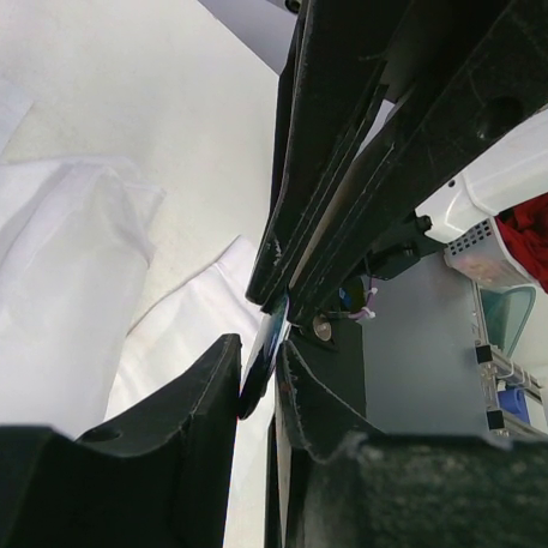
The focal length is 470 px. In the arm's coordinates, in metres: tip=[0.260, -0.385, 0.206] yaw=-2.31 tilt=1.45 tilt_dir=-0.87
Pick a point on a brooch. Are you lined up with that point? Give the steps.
Brooch: pixel (270, 326)
Where the gripper would land if lowered vertically: (256, 347)
Gap right in the image ≈ -0.009 m (measured in the arm's xy plane; from this camera angle, the point appears right of the landing spot)
Gap up in the image ≈ -0.001 m
Image right, in the arm's axes = (cos(yaw), sin(yaw)) = (cos(-2.31), sin(-2.31)) = (-0.674, -0.739)
Image up, in the arm's axes = (-sin(yaw), cos(yaw)) = (0.739, -0.674)
Move = gap right × image right + gap up × image up = -0.009 × (-0.674, -0.739) + (-0.001) × (0.739, -0.674) = (0.005, 0.007) m
Target = tip + move = (0.260, -0.385) + (0.005, 0.007) = (0.265, -0.378) m
Distance to move = √(0.005² + 0.007²) = 0.009 m
Lined up (within 0.02 m)? 0.009 < 0.02, so yes
